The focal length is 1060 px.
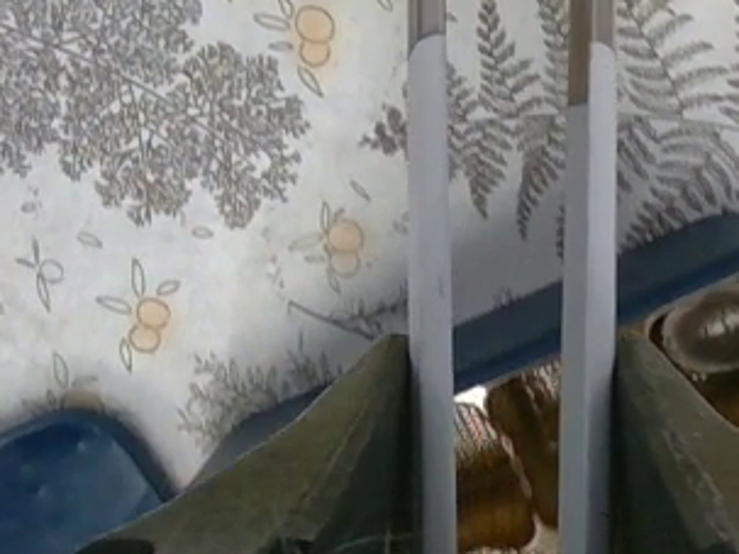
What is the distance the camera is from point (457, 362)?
26.1cm

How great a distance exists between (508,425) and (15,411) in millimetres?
149

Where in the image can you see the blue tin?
[632,272]

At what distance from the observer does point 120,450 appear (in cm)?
32.8

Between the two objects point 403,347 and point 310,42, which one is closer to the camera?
point 403,347

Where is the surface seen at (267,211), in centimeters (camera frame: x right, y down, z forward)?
(-2.8, -1.9, 30.9)

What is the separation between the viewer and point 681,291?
242mm

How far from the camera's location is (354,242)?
308mm

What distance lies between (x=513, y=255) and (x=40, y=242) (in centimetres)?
13.7

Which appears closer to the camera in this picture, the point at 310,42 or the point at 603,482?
the point at 603,482

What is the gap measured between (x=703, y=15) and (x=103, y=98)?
170 millimetres

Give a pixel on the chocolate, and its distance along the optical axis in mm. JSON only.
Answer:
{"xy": [728, 328], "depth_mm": 269}

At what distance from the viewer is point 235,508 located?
8.8 centimetres

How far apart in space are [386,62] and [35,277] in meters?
0.120

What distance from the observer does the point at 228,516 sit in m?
0.086

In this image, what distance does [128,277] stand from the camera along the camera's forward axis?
31.9cm

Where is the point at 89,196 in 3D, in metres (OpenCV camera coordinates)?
(-0.079, -0.023, 0.316)

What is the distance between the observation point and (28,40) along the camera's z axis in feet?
1.013

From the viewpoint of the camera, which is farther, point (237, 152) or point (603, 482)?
point (237, 152)
